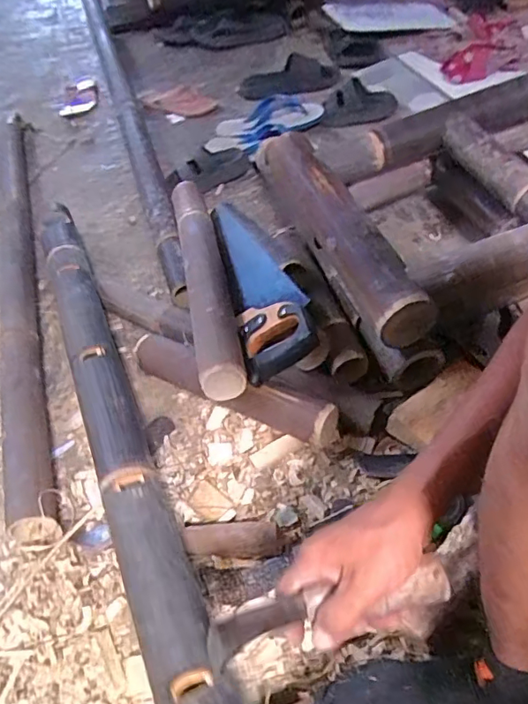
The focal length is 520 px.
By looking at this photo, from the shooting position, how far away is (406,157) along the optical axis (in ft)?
3.182

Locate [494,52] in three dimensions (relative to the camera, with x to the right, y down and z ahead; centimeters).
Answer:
(52.3, -66.9, 126.8)

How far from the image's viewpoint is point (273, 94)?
1308 mm

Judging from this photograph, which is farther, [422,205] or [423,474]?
[422,205]

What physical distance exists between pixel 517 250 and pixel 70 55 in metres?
1.404

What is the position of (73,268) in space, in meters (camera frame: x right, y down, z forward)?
(-0.306, -0.130, 0.862)

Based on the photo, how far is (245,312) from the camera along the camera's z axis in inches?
29.76

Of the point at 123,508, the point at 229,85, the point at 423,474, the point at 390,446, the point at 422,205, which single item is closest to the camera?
the point at 423,474

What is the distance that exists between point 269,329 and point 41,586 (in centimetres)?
42.8

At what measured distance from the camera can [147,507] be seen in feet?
1.791

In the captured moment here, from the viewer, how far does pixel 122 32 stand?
1.622 m

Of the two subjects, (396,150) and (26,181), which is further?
(26,181)

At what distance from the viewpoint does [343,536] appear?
1.226ft

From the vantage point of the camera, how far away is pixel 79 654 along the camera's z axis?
1.762 feet

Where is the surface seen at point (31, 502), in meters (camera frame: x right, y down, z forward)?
(-0.289, 0.188, 0.633)

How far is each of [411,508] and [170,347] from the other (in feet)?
1.678

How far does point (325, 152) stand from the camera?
114.6cm

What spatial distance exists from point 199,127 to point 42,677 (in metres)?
1.186

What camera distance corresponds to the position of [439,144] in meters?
0.971

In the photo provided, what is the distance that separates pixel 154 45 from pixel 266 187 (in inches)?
28.37

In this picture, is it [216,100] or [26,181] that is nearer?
[26,181]

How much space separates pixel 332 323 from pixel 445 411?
20.4cm

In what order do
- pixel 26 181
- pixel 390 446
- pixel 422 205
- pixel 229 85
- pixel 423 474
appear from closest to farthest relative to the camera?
pixel 423 474, pixel 390 446, pixel 422 205, pixel 26 181, pixel 229 85
